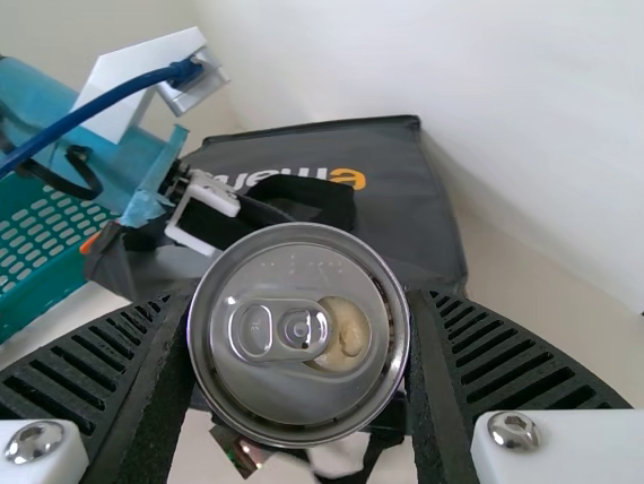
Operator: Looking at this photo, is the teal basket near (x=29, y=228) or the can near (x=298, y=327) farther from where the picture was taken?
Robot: teal basket
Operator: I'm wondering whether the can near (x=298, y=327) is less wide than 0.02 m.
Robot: No
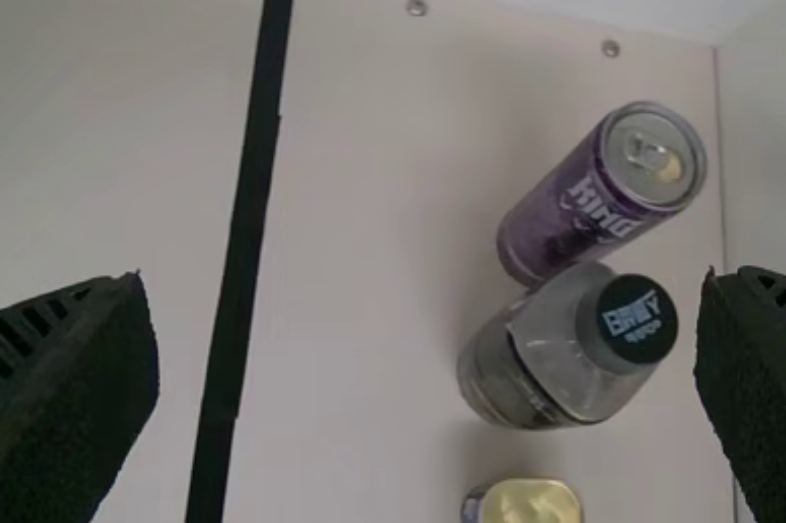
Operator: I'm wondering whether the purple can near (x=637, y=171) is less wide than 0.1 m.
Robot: Yes
